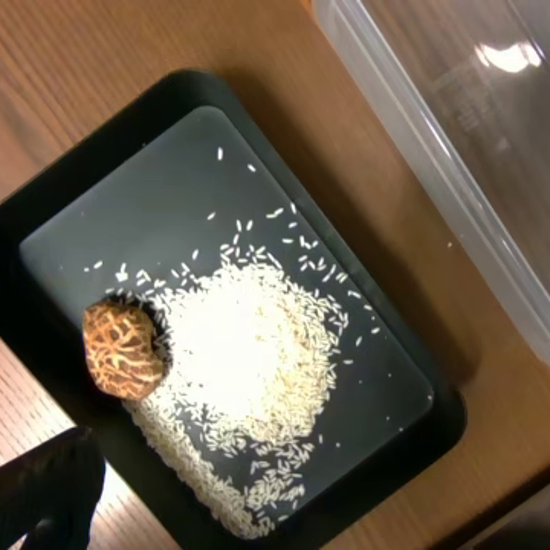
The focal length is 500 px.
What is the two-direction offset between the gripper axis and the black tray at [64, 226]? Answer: left 173 millimeters, down 37 millimeters
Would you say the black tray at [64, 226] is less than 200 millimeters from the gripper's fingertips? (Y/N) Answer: N
